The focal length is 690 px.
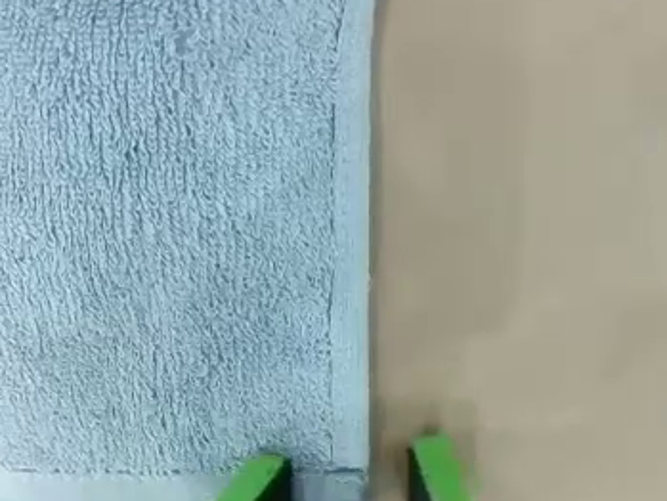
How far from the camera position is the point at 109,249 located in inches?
5.30

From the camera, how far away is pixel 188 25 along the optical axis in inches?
4.95

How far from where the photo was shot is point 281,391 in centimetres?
14.4

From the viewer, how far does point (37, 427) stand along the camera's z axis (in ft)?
0.467

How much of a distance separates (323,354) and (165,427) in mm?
38

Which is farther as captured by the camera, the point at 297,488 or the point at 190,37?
the point at 297,488

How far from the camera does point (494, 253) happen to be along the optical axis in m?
0.140

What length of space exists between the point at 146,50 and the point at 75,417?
79mm

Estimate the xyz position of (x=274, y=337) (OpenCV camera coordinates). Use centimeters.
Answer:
(-1.2, 1.8, 14.1)

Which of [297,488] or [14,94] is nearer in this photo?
[14,94]

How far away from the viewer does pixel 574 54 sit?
0.431 ft

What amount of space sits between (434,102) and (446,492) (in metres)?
0.074

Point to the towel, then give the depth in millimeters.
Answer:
(67, 144), 129 millimeters

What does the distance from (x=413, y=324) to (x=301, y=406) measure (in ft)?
0.098

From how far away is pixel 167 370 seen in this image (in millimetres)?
141

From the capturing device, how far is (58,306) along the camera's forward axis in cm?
13.7

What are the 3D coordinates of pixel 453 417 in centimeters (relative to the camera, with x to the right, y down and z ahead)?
(2.6, 3.7, 14.8)
